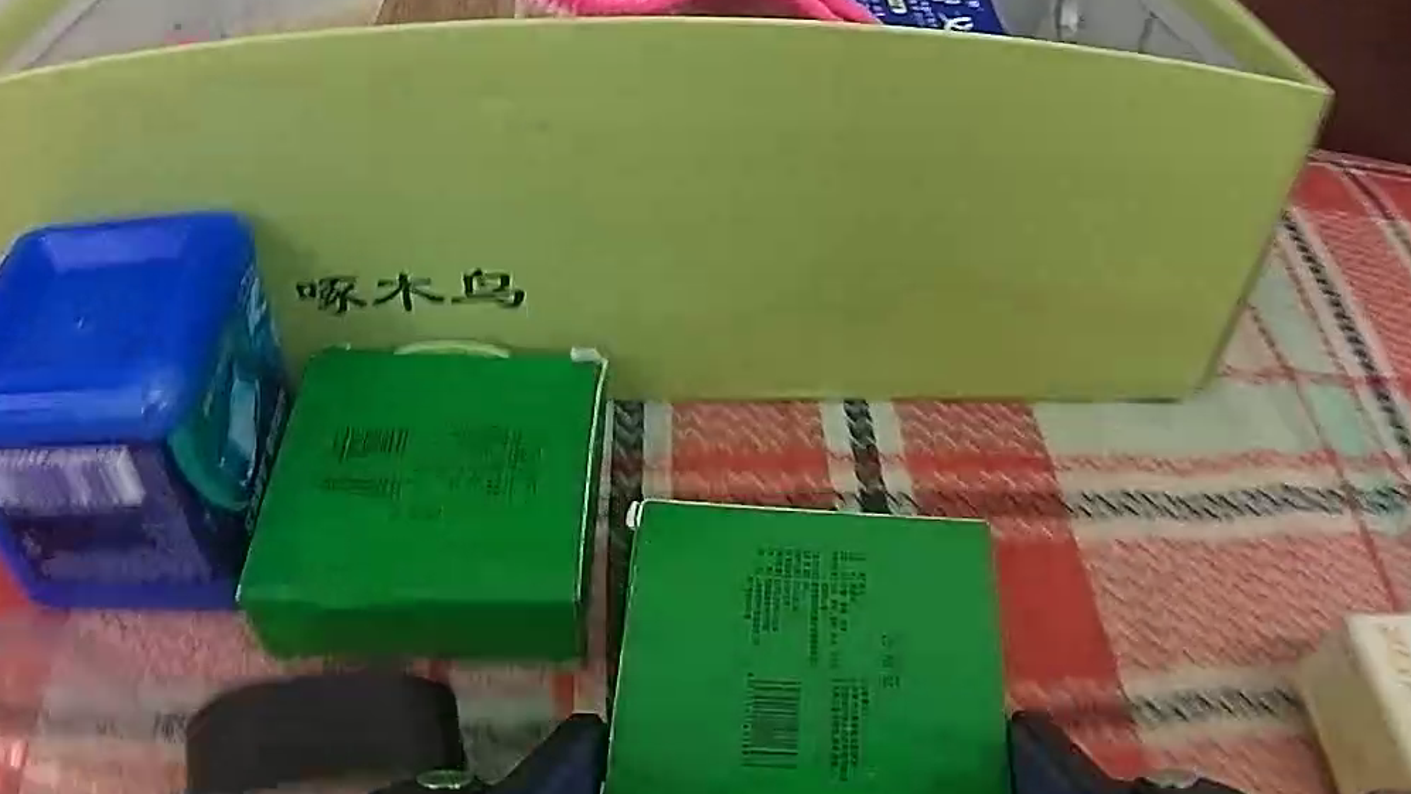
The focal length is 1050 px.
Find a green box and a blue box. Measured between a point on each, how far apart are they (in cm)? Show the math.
Green box: at (808, 680), depth: about 14.9 cm
Blue box: at (109, 398), depth: about 13.7 cm
Difference across the image: about 11.6 cm
Depth difference = 14.9 - 13.7 = 1.2 cm
Distance = sqrt(difference across the image^2 + depth difference^2) = sqrt(11.6^2 + 1.2^2) = 11.7 cm
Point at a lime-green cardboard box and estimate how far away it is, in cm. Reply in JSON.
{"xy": [738, 207], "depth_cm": 19.0}
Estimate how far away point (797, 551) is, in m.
0.163
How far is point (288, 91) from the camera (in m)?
0.157
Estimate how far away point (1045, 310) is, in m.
0.219
